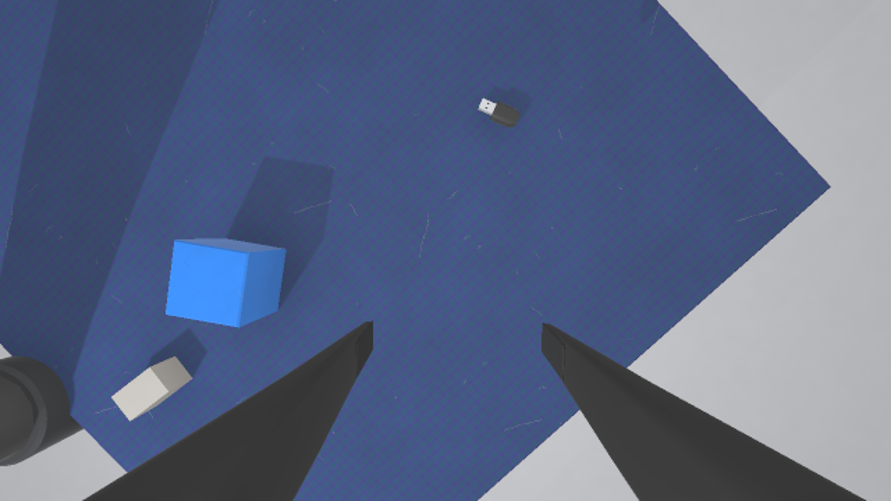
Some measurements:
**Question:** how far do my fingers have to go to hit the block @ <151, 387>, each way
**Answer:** Should be 24.3 centimeters left, 8.6 centimeters down and 12.3 centimeters forward.

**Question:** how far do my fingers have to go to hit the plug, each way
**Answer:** Should be 3.8 centimeters right, 13.2 centimeters up and 13.5 centimeters forward.

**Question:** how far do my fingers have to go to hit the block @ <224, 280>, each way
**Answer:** Should be 16.0 centimeters left, 0.7 centimeters up and 9.4 centimeters forward.

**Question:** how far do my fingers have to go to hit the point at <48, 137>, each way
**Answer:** Should be 34.8 centimeters left, 12.0 centimeters up and 15.9 centimeters forward.

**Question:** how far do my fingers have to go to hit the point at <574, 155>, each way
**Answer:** Should be 10.0 centimeters right, 10.2 centimeters up and 14.4 centimeters forward.

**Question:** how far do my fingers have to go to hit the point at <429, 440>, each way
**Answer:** Should be 1.9 centimeters left, 14.1 centimeters down and 13.9 centimeters forward.

